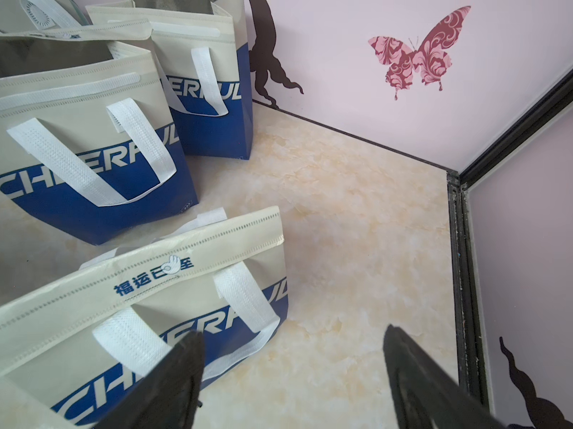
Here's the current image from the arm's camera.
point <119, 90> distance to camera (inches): 10.2
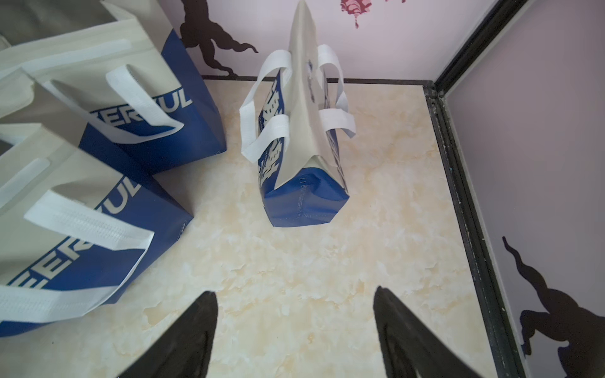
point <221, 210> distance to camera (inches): 16.6
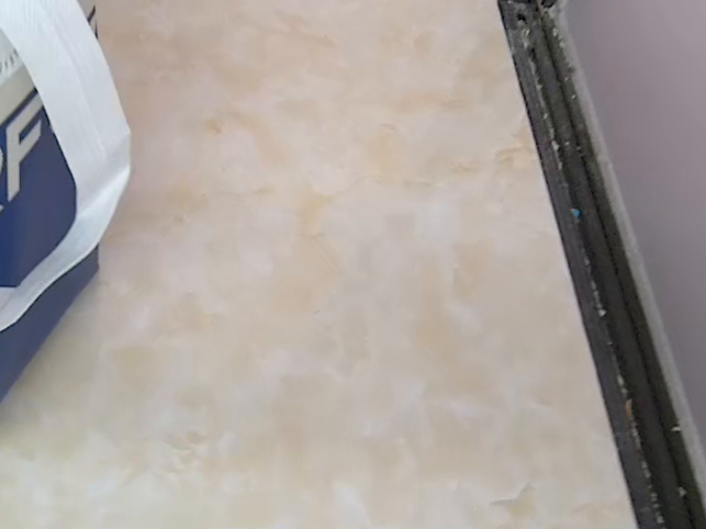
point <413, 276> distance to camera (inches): 19.5
